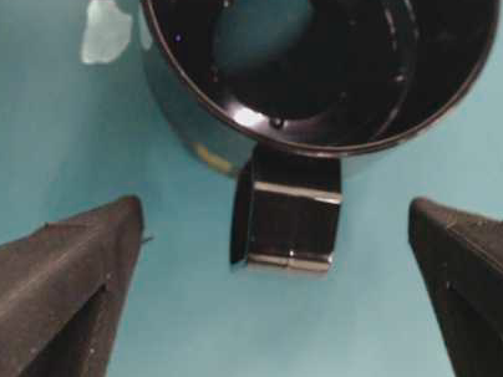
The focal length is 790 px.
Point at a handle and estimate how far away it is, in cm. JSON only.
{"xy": [286, 219], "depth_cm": 15.0}
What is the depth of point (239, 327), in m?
0.200
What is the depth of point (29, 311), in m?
0.094
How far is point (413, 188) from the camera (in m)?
0.215
